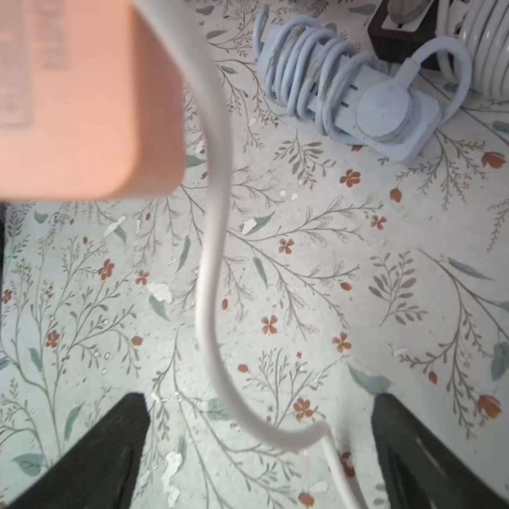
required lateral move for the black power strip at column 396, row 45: right
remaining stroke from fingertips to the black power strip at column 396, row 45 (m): 0.245
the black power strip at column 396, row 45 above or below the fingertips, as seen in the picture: above
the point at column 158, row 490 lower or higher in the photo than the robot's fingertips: lower
